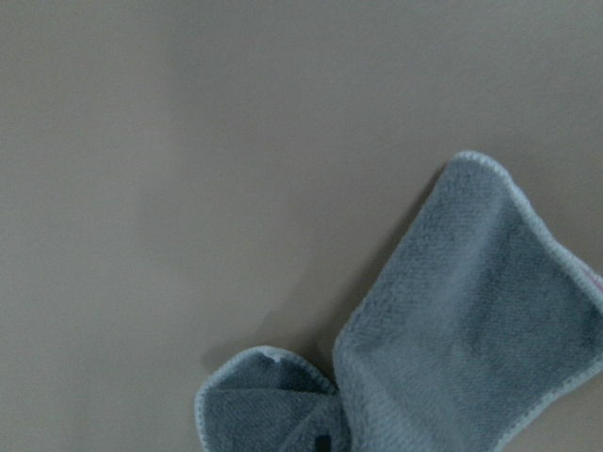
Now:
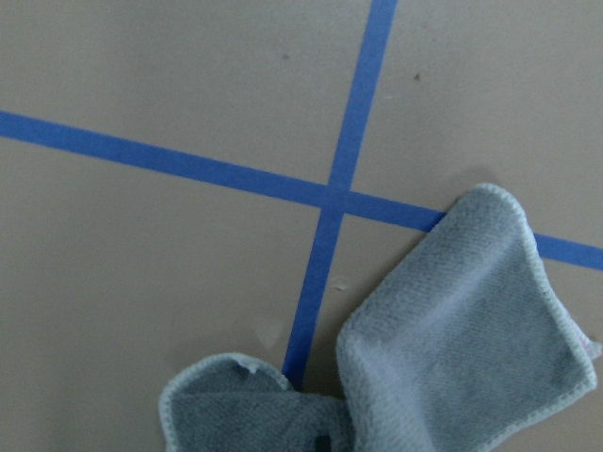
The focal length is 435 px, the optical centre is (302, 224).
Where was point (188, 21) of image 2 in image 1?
out of view
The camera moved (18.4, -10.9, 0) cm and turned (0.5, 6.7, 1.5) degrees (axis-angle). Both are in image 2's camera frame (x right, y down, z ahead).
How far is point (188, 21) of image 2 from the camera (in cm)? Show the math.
Match in image 1: out of view, so can't triangulate
Depth ≈ 16.8 cm
